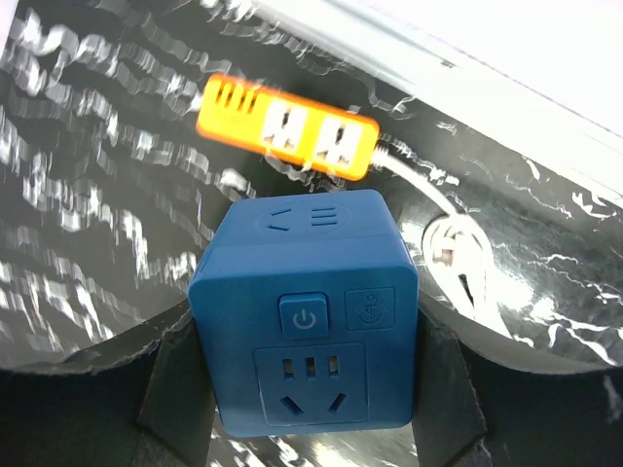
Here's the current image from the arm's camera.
Rebuilding this photo as paper cutout layers, should the blue cube at pixel (x=304, y=286) be placed in front of the orange power strip?
yes
Which fits the blank to make this true, farther from or closer to: 'the blue cube at pixel (x=304, y=286) is ___ the camera than the orange power strip'?
closer to
Rotating the picture 90 degrees counterclockwise, which would sit farther left, the blue cube at pixel (x=304, y=286) or the orange power strip?
the orange power strip
